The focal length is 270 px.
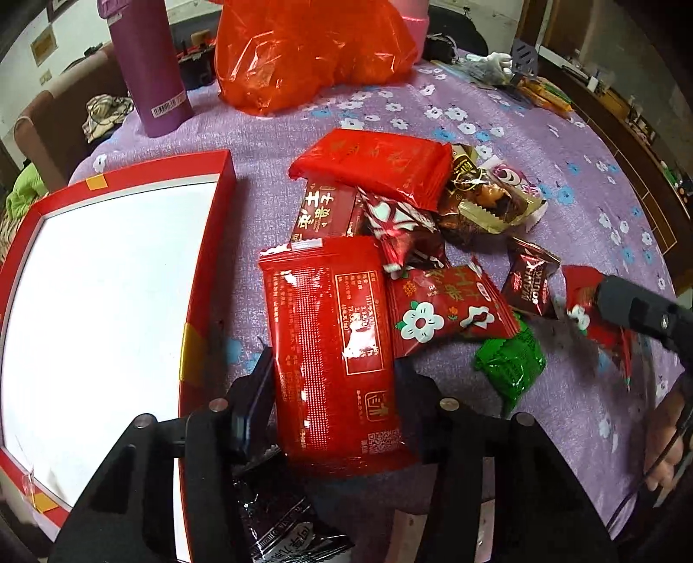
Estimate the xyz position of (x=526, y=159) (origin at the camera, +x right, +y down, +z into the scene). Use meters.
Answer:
(0.205, -0.133, 0.207)

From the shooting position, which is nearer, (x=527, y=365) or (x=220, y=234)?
(x=527, y=365)

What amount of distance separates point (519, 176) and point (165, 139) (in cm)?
33.9

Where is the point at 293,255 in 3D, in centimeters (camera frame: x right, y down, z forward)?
(-1.8, -1.3, 11.7)

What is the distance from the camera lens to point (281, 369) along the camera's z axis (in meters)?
0.102

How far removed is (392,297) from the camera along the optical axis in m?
0.115

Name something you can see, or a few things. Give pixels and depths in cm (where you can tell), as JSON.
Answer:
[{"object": "purple flowered tablecloth", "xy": [499, 129], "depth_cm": 23.1}, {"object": "orange-red plastic bag", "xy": [312, 52]}, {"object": "tall purple flask", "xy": [144, 65]}, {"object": "big plump red foil pack", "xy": [372, 166], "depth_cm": 14.5}, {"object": "small dark brown wrapped chocolate", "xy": [530, 282], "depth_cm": 12.8}, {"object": "green foil sweet", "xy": [511, 363], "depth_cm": 10.7}]

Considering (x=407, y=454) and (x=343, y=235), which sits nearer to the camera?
(x=407, y=454)

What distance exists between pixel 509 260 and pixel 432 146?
0.299ft

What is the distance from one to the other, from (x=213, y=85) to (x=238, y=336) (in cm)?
36.7

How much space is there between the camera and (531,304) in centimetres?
12.3

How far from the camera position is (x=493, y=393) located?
0.116 metres

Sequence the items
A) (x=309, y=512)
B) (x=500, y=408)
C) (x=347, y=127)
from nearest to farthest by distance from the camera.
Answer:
(x=309, y=512) < (x=500, y=408) < (x=347, y=127)

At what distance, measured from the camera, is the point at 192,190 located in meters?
0.170

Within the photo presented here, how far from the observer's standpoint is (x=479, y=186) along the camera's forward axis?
13.5cm

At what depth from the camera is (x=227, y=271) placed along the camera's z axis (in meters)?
0.145

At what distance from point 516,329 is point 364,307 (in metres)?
0.080

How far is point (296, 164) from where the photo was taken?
172 millimetres
